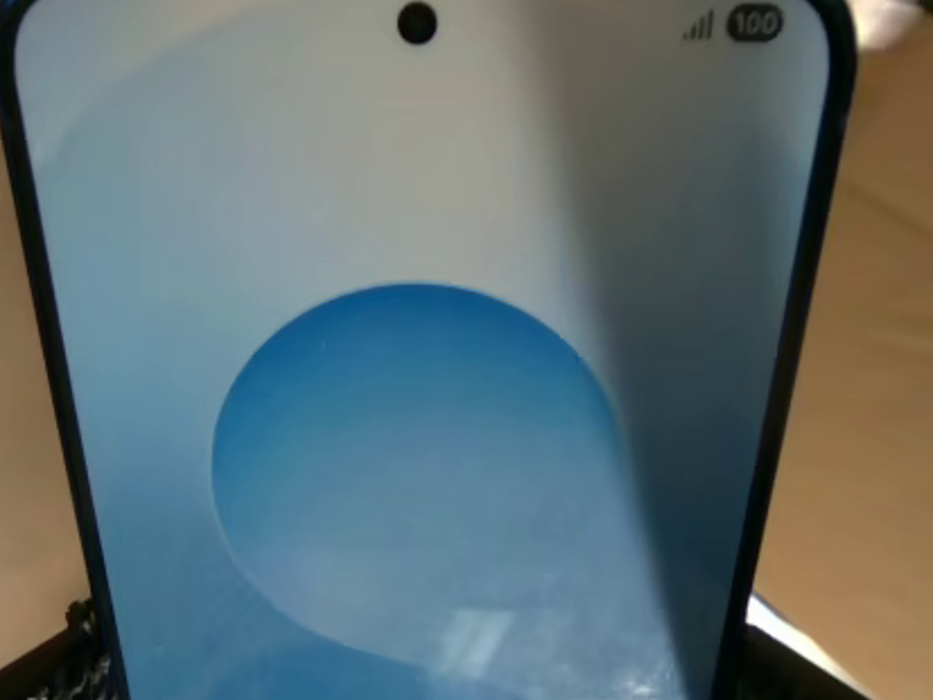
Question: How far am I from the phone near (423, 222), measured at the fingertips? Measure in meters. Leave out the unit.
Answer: 0.057

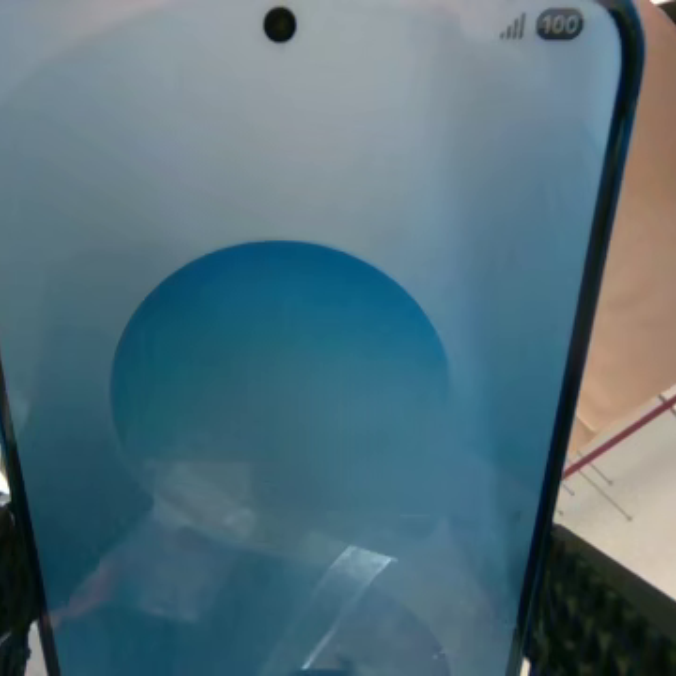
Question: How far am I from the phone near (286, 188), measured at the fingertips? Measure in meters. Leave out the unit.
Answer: 0.057

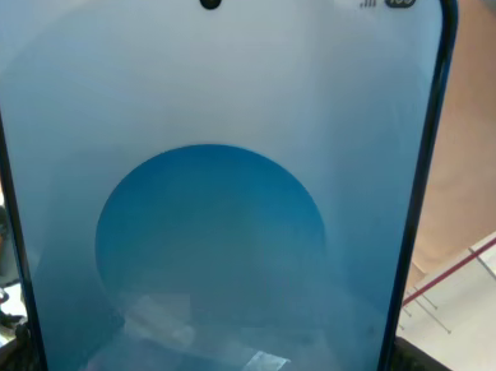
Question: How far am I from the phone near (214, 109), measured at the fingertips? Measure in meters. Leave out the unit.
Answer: 0.057

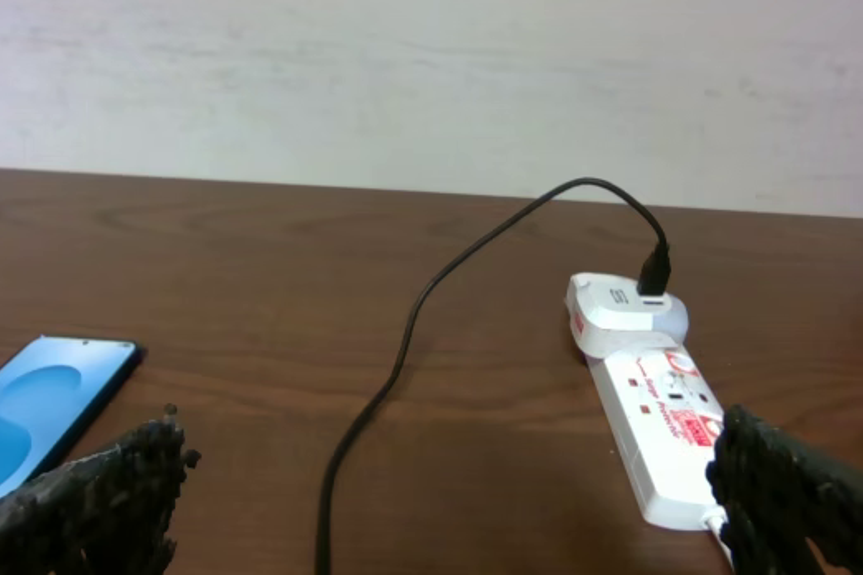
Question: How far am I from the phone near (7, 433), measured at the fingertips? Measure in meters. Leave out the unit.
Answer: 0.301

